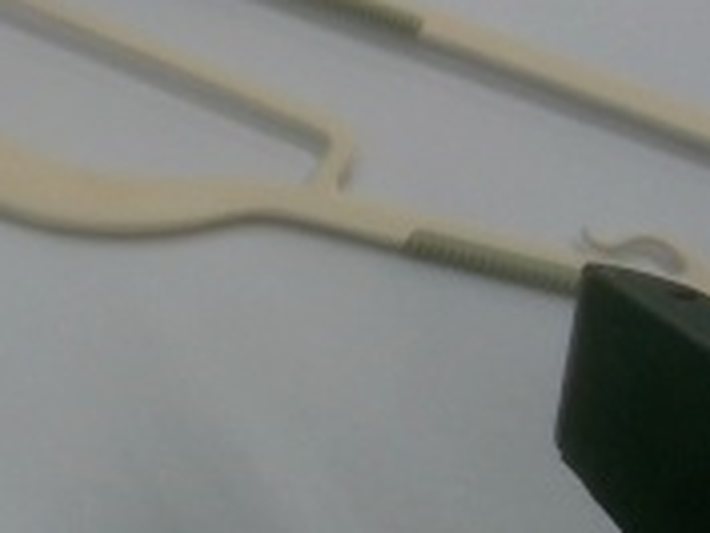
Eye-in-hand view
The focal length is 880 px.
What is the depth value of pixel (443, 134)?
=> 25.3 cm.
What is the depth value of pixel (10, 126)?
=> 22.6 cm.
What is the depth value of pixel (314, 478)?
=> 18.4 cm.
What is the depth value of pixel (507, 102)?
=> 26.5 cm.
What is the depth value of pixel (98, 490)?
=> 17.2 cm.
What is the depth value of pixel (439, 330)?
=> 21.2 cm.
